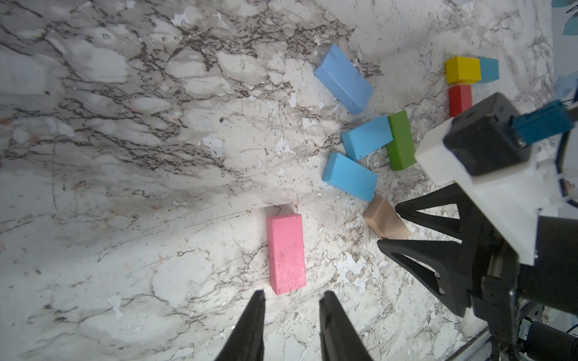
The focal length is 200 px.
how much the gripper must go left-right, up-down and front-back for touching the green block near <400, 140>?
12.4 cm right, 2.6 cm up and 16.4 cm forward, gripper frame.
I'm trying to aim at the yellow block near <463, 69> — tell me the sideways and up/down shift.
Go 24.1 cm right and 9.5 cm up.
Gripper pointing at the pink block near <286, 253> with under 2 cm of offset from its axis?
Nope
how much do i slide the jaws over and up or down so they're lined up on the red block near <459, 100>
23.5 cm right and 5.9 cm up to line up with the red block near <459, 100>.
fingertips to the teal block near <488, 69>, full move in tool frame pls
Roughly 30.5 cm right, 9.5 cm up and 29.2 cm forward.
Tell me the gap between the fingertips and the tan block near <383, 219>.
Close to 16.1 cm.
How far to go forward till I'm level with the red block near <459, 100>?
Still 23.9 cm.
